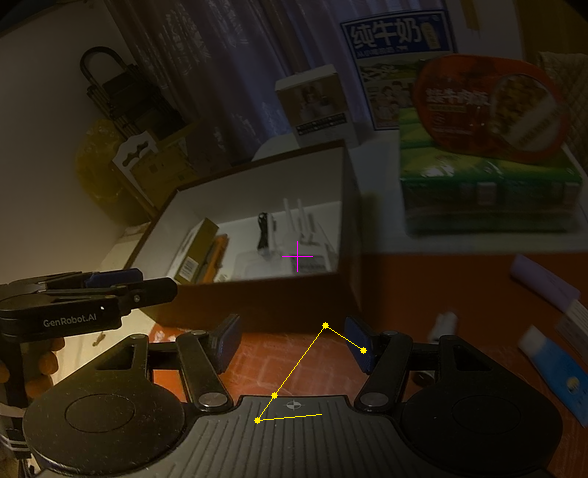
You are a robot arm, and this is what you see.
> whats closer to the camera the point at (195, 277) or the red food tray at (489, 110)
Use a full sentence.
Between the point at (195, 277) and the red food tray at (489, 110), the lens is nearest to the red food tray at (489, 110).
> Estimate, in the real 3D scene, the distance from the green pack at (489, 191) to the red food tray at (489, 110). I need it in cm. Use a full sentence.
Measured point to point, the green pack at (489, 191) and the red food tray at (489, 110) are 10.2 cm apart.
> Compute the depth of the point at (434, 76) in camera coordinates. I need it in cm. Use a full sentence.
The photo places the point at (434, 76) at a depth of 25.5 cm.
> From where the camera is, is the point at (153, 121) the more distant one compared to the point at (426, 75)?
Yes
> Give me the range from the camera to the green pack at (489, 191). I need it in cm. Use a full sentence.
The camera depth at the green pack at (489, 191) is 26.4 cm.
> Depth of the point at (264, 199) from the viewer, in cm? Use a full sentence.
The point at (264, 199) appears at a camera distance of 49.7 cm.
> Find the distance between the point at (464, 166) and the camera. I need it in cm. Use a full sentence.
The camera sees the point at (464, 166) at a depth of 28.2 cm.
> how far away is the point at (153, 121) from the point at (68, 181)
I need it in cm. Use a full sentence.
Going straight from the point at (68, 181) to the point at (153, 121) covers 74.4 cm.
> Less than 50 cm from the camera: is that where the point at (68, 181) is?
No
